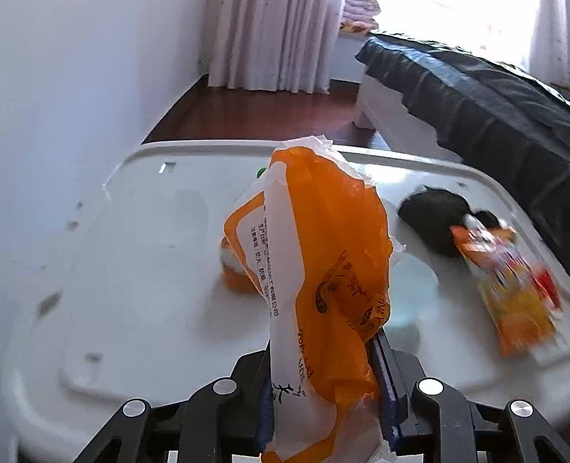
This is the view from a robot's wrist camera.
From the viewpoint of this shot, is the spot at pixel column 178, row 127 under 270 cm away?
Yes

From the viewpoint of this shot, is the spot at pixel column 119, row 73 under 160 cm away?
Yes

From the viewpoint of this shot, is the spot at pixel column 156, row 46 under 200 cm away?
Yes

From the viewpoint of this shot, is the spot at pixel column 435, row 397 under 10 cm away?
Yes

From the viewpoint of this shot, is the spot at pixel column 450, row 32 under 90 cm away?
No

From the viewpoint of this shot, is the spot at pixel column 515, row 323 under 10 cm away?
No

